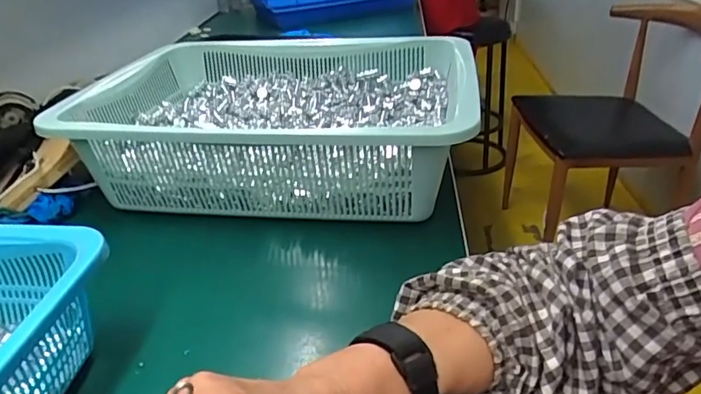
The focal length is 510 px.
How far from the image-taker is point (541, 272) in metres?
0.344

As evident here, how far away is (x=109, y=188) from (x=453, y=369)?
420 mm

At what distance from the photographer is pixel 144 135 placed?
47.5 cm

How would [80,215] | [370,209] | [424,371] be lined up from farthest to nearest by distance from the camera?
[80,215] > [370,209] > [424,371]

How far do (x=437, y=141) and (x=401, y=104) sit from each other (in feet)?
0.911

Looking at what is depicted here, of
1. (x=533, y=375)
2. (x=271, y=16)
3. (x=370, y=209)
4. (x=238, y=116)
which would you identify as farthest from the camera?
(x=271, y=16)

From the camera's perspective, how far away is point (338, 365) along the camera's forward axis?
11.06 inches

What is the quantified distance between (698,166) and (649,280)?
5.249 ft

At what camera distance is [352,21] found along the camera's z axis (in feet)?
4.856

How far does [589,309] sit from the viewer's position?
1.090 feet

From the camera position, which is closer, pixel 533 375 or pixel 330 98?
pixel 533 375

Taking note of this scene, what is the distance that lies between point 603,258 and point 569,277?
0.024 m

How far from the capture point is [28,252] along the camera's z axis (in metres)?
0.383

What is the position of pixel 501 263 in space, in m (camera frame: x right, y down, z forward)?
(0.110, 0.049, 0.376)

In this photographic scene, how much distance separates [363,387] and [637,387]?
7.04 inches

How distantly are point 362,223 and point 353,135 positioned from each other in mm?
127

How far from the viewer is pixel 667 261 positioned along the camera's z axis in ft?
1.020

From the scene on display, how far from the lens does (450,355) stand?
306 mm

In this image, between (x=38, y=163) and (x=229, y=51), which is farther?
(x=229, y=51)

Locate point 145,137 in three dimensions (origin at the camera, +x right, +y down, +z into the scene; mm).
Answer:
(-189, -55, 476)

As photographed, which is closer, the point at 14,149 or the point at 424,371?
the point at 424,371

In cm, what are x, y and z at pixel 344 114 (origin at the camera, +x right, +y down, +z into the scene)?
(-0.8, -11.2, 69.7)

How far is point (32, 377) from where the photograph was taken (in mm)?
341
